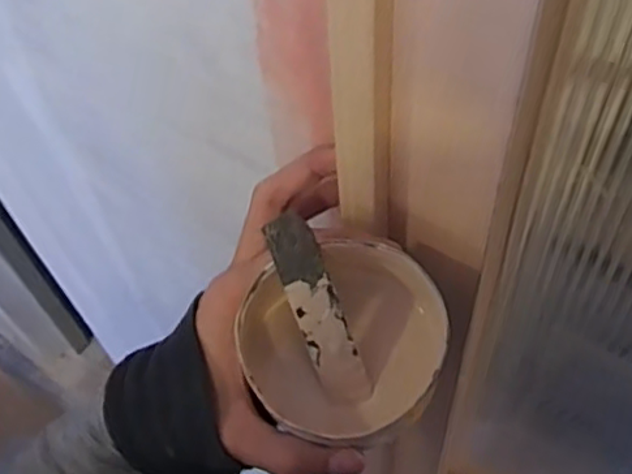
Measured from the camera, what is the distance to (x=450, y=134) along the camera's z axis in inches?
11.28

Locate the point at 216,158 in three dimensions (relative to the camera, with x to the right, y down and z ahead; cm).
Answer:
(-6.0, -4.8, 45.7)

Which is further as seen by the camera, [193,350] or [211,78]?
[211,78]

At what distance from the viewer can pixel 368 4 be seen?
0.247m

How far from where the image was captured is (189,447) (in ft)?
1.112

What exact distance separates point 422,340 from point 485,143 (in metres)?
0.104

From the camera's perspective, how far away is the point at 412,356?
0.338 metres

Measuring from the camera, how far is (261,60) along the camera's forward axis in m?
0.352

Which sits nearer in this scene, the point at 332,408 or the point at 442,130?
the point at 442,130

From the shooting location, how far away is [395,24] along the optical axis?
26.2 cm

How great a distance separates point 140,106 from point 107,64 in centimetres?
3.3

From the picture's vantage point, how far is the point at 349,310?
0.347 m

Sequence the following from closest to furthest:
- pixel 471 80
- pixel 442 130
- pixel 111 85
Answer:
pixel 471 80 < pixel 442 130 < pixel 111 85

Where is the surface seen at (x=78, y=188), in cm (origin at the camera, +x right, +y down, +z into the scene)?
(-22.8, -4.7, 72.0)

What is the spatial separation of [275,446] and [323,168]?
127mm

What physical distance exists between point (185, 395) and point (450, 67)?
0.185 metres

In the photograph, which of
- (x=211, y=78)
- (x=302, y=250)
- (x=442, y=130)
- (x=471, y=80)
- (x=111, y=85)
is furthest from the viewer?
(x=111, y=85)

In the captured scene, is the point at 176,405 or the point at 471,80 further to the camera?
the point at 176,405

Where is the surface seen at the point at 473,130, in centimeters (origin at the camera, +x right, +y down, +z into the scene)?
(5.8, -3.9, 27.6)

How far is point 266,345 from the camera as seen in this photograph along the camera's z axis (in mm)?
346

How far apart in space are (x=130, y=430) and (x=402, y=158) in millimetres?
179

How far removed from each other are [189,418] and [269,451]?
0.150 feet

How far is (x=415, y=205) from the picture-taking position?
335 mm
